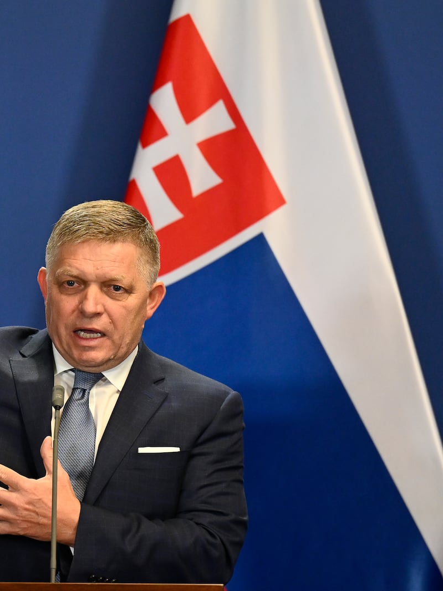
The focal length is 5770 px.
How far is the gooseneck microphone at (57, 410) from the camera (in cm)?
769.0
